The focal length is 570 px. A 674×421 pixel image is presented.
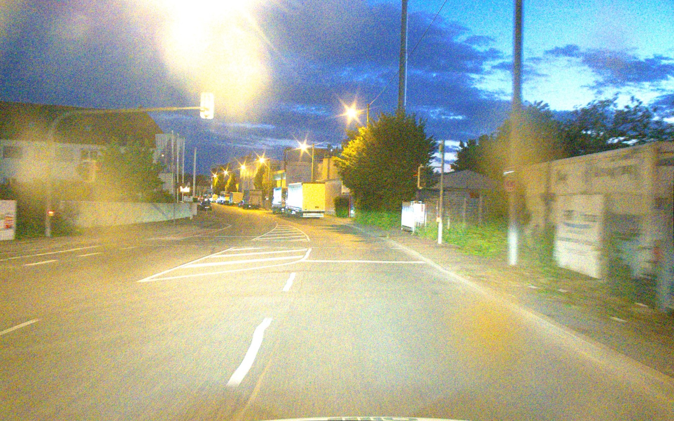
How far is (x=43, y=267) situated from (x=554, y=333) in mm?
12595

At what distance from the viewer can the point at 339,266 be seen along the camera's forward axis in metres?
16.2

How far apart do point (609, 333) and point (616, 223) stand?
210 inches

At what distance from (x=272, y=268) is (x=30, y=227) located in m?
13.5

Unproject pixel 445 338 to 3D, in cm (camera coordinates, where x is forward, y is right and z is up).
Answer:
(707, 129, -156)

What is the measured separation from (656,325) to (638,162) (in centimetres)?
423

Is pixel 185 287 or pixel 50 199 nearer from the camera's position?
pixel 185 287

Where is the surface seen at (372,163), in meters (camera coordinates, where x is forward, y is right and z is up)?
(38.73, 2.03, 2.86)

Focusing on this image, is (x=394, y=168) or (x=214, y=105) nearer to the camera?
(x=214, y=105)

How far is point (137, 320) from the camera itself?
7908 mm

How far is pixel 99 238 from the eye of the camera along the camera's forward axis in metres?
25.7

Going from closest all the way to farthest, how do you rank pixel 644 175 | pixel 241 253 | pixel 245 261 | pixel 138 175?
pixel 644 175, pixel 245 261, pixel 241 253, pixel 138 175

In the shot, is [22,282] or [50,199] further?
[50,199]

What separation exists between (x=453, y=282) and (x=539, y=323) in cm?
458

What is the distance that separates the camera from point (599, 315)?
27.1ft

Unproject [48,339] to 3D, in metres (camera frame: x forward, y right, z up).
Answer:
(6.65, -3.45, -1.48)

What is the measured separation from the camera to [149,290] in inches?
420

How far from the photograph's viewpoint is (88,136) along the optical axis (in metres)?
65.4

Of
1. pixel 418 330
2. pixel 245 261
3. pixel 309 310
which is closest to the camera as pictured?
pixel 418 330

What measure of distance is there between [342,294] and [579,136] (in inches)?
1183

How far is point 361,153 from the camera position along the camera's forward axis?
4173 cm

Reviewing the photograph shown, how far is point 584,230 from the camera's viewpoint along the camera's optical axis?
38.9 feet

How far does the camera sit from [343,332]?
23.9 ft
